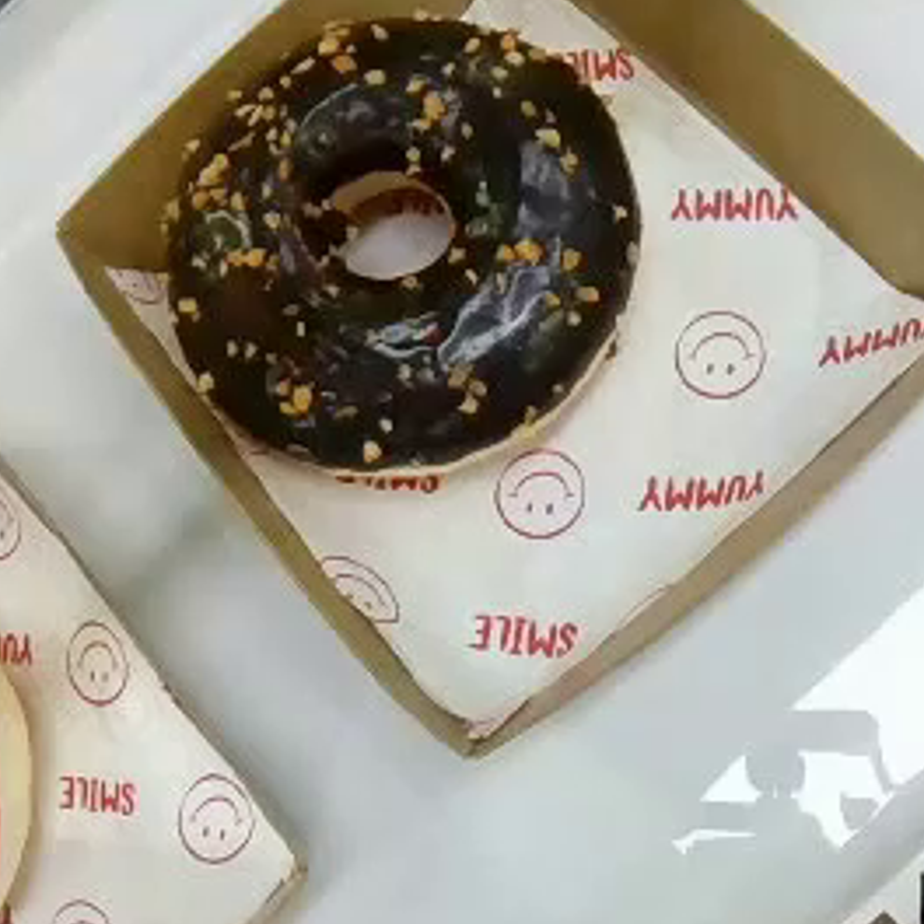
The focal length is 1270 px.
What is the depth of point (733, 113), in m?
0.240
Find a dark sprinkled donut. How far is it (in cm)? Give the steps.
Position in the image: (358, 376)
Endpoints: (173, 266), (640, 219)
Apparent size = √((640 − 173)² + (266 − 219)²) = 469 px
Physical size ≈ 8.8 cm
Distance from the camera = focal length × physical size ÷ apparent size = 1270 × 8.8 ÷ 469 = 23.8 cm
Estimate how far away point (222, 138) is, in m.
0.237
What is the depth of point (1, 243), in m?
0.283
